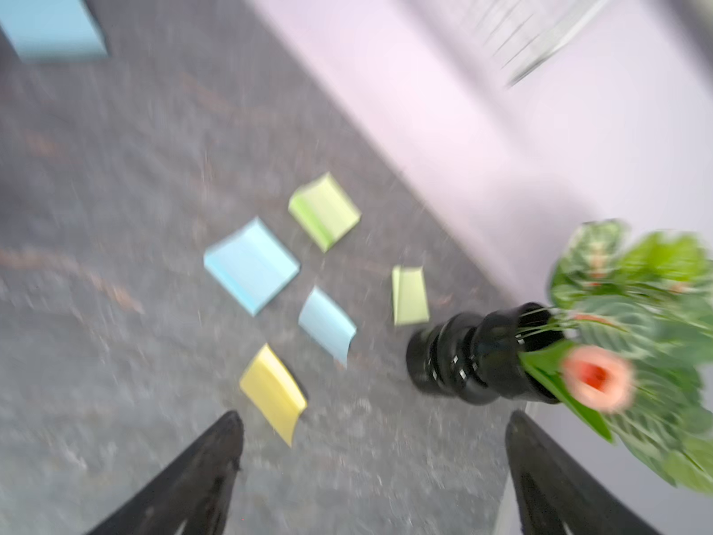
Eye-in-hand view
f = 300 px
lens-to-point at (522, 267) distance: 506 millimeters.
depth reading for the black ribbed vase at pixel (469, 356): 341 millimeters.
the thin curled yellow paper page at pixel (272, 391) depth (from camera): 341 millimeters.
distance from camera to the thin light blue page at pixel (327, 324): 394 millimeters.
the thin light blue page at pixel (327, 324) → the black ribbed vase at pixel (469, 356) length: 176 millimeters.
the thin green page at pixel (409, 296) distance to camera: 466 millimeters.
